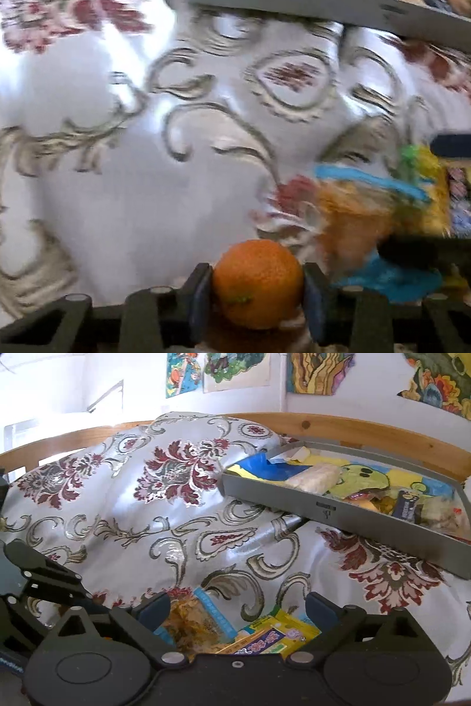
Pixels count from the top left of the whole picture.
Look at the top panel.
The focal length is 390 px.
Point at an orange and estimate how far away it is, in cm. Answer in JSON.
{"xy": [257, 283], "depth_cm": 13.3}
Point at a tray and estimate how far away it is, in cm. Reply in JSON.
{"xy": [336, 5], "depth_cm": 27.8}
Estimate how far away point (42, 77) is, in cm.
18.6
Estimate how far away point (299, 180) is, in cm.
21.8
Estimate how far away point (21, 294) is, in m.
0.12
